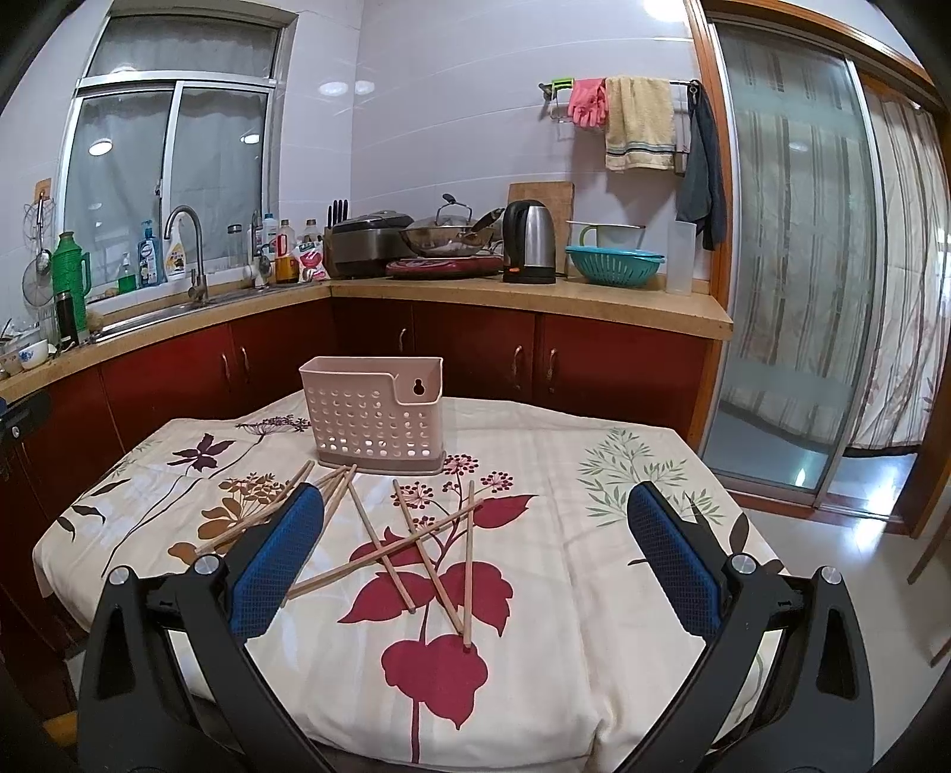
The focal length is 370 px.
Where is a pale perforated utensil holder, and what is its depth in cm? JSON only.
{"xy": [374, 409], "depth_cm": 44.5}
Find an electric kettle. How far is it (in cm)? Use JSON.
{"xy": [526, 221], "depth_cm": 87.6}
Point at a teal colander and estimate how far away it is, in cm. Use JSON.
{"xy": [605, 267], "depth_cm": 93.7}
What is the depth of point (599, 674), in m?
0.207
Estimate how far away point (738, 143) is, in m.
0.886
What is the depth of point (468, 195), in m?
1.364
